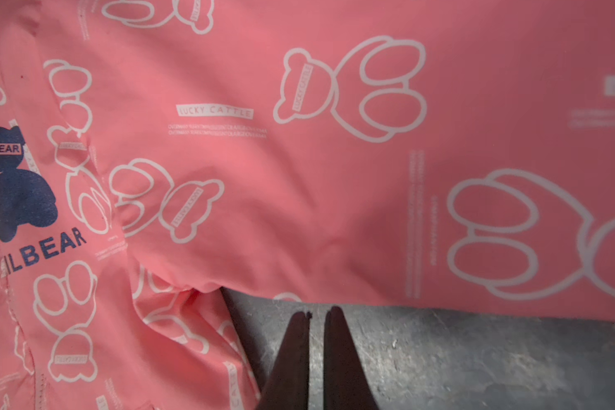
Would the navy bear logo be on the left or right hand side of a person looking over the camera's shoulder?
left
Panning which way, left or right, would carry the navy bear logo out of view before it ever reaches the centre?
right
